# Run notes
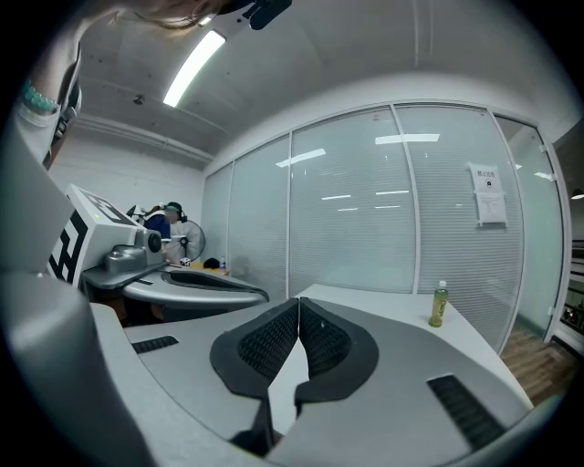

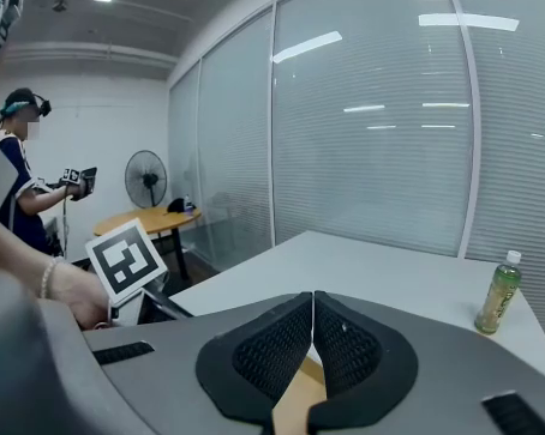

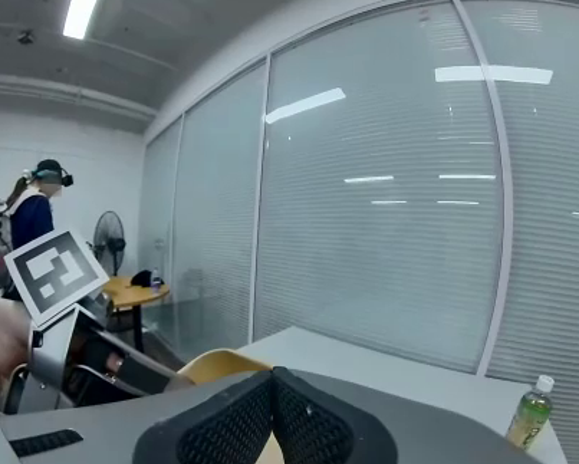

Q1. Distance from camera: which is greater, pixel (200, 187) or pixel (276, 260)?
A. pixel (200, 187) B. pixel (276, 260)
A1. A. pixel (200, 187)

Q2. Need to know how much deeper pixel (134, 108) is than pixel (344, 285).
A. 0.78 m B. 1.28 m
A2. B. 1.28 m

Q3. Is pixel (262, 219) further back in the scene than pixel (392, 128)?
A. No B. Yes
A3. B. Yes

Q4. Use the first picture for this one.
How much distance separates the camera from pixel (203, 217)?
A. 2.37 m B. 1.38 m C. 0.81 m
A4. A. 2.37 m

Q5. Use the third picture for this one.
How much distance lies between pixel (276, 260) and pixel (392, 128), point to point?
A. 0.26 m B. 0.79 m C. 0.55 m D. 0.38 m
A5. B. 0.79 m

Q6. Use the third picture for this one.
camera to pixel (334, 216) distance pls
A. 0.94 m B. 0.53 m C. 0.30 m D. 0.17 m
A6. A. 0.94 m

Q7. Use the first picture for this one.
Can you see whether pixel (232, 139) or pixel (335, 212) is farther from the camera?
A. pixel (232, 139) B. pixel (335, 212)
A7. A. pixel (232, 139)

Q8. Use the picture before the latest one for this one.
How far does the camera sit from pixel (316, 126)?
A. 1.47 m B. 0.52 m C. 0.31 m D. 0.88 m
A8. D. 0.88 m

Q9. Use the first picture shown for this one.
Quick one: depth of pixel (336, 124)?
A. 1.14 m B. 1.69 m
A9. A. 1.14 m

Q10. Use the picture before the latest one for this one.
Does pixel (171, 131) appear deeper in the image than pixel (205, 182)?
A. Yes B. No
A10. A. Yes

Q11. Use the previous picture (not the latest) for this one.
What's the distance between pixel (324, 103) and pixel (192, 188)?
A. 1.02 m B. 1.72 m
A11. B. 1.72 m

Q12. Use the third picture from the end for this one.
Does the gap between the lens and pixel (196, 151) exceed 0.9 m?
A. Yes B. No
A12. A. Yes

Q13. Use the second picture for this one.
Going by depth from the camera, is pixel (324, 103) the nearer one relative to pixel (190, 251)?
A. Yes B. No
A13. A. Yes

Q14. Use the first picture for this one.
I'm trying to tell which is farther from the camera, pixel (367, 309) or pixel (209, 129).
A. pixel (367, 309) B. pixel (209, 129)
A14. B. pixel (209, 129)

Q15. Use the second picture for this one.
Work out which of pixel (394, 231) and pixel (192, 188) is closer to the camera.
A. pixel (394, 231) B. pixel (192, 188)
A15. A. pixel (394, 231)

